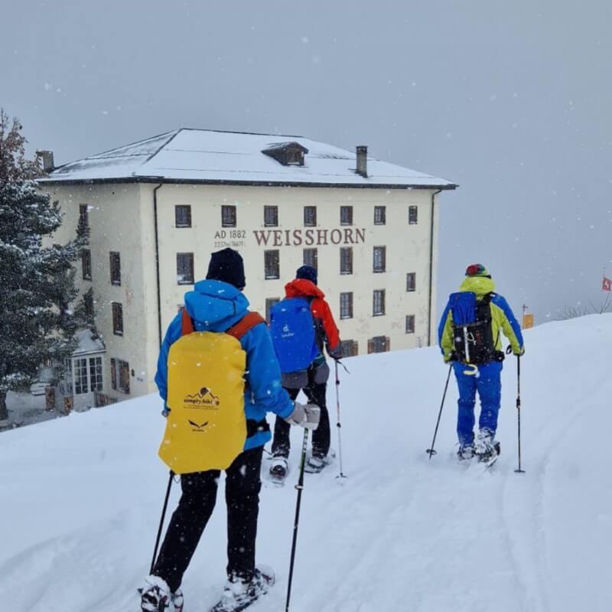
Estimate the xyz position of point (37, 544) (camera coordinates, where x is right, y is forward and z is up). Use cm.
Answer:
(-149, 365, -132)

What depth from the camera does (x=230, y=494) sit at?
337 cm

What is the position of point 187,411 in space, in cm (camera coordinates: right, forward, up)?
(-56, 312, -50)

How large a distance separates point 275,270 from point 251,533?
86.3 ft

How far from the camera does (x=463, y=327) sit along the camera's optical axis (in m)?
5.50

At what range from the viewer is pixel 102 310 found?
94.8 ft

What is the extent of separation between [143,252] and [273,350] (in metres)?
23.4

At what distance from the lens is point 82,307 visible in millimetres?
25719

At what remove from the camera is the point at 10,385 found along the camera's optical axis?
21.1 m

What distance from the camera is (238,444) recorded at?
3.15m

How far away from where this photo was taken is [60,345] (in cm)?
2291

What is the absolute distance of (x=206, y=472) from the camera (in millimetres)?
3188

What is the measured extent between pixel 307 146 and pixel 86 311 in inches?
550

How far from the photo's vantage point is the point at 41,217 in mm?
23016

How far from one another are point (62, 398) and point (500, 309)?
81.1 ft

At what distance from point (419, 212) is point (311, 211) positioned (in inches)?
265

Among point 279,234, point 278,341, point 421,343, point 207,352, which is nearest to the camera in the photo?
point 207,352

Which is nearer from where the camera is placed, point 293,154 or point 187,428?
point 187,428

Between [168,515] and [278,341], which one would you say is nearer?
[168,515]

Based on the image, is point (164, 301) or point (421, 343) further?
point (421, 343)

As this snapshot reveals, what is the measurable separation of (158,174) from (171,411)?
23174mm

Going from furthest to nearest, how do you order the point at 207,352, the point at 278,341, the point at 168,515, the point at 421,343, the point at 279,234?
1. the point at 421,343
2. the point at 279,234
3. the point at 278,341
4. the point at 168,515
5. the point at 207,352

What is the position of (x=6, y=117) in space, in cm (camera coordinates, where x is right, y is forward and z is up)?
(-1073, 2369, 676)
